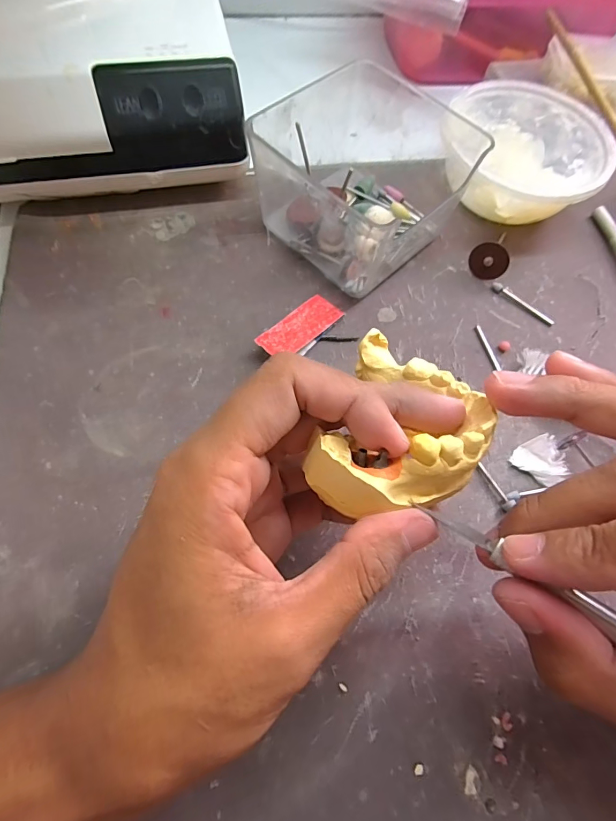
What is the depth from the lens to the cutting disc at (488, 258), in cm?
24.9
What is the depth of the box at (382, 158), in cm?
24.4
